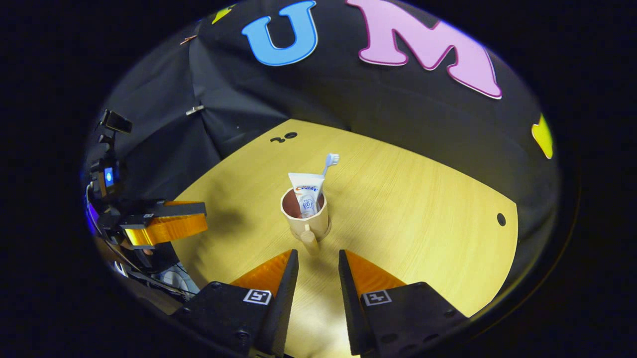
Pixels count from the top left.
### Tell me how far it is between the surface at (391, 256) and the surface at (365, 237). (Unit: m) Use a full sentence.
Going straight from the surface at (391, 256) to the surface at (365, 237) covers 0.069 m.

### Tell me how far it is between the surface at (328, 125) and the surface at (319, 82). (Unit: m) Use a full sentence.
Going straight from the surface at (328, 125) to the surface at (319, 82) covers 0.228 m.

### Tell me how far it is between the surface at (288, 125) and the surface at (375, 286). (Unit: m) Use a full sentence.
Going straight from the surface at (288, 125) to the surface at (375, 286) covers 0.796 m.

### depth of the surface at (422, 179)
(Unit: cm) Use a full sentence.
The range from the camera to the surface at (422, 179) is 37.8 cm.

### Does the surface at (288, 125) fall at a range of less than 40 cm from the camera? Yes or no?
No.

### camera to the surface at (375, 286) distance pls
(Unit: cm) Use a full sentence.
The surface at (375, 286) has a depth from the camera of 7.7 cm.

